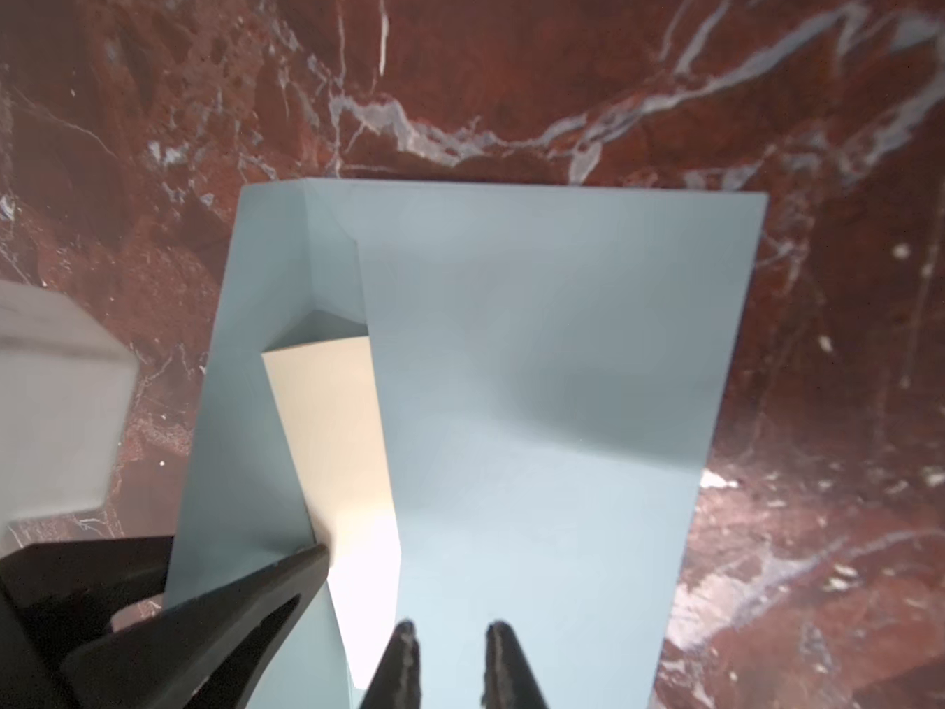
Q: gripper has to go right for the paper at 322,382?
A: no
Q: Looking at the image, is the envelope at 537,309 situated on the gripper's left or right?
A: right
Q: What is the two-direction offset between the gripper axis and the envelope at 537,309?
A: right by 0.021 meters; up by 0.048 meters
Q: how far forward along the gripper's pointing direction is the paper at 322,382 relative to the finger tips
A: 0.065 meters
